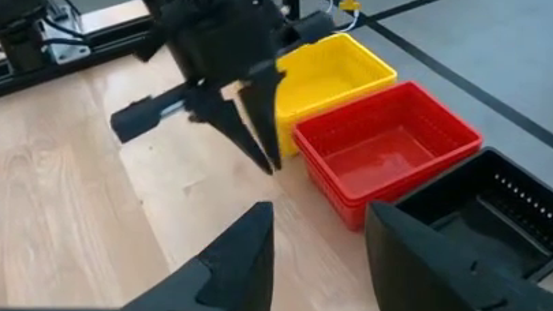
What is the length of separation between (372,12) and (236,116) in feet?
7.403

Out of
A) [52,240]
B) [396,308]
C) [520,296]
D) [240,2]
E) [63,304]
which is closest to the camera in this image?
[520,296]

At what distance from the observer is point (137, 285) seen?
0.404 m

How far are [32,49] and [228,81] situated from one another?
0.460m

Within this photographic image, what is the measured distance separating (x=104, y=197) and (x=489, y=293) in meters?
0.471

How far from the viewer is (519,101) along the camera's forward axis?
5.889ft

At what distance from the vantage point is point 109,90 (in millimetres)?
619

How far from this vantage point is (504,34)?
84.63 inches

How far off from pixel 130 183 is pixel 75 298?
5.39 inches

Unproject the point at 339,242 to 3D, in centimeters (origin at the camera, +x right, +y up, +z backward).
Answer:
(6.0, -8.2, -42.4)

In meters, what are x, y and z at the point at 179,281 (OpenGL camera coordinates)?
(-0.014, -0.019, -0.066)

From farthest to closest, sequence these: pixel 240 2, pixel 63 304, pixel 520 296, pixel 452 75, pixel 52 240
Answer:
pixel 452 75 → pixel 52 240 → pixel 63 304 → pixel 240 2 → pixel 520 296

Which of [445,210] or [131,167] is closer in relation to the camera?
[445,210]

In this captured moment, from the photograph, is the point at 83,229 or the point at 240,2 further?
the point at 83,229

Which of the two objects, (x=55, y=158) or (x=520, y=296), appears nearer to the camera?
(x=520, y=296)

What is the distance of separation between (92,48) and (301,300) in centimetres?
50.7

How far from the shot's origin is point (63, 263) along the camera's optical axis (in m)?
0.424

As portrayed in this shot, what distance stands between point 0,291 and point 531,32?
2422mm

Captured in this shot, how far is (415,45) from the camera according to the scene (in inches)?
83.83

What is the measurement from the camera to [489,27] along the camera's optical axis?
2199 mm

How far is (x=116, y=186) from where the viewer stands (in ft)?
1.612

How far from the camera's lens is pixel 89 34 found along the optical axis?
27.42 inches

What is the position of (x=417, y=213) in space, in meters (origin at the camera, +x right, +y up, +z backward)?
(0.126, -0.052, -0.399)
